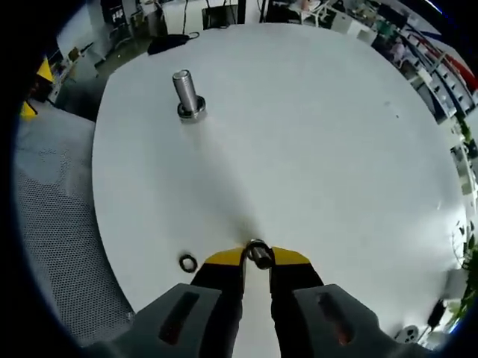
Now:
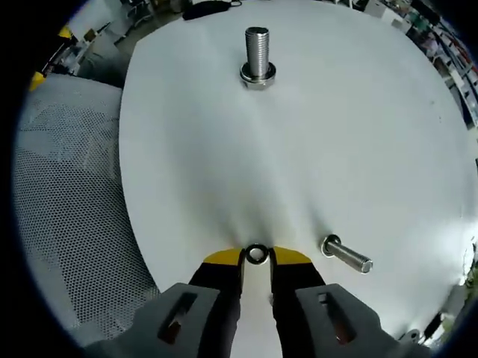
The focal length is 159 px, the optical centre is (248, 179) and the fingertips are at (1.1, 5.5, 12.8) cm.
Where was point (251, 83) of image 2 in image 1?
[186, 118]
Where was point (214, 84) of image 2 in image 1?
[161, 120]
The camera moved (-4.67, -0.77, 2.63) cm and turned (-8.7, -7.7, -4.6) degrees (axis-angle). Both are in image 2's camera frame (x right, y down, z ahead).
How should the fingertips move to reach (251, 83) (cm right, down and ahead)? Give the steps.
In image 1: (186, 118)
Lens distortion: too large to triangulate
Depth ≈ 13.6 cm
Right of the camera ≈ 0.2 cm
Down from the camera ≈ -9.6 cm
Offset = (right, down, depth) - fingertips = (0.2, -9.6, 13.6) - (1.1, 5.5, 12.8) = (-0.9, -15.1, 0.8) cm
Would the fingertips close on that exact spot? no
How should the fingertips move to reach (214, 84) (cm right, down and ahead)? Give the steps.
In image 1: (161, 120)
Lens distortion: too large to triangulate
Depth ≈ 14.9 cm
Right of the camera ≈ -3.8 cm
Down from the camera ≈ -10.5 cm
Offset = (right, down, depth) - fingertips = (-3.8, -10.5, 14.9) - (1.1, 5.5, 12.8) = (-4.9, -16.0, 2.1) cm
Would the fingertips close on that exact spot? no
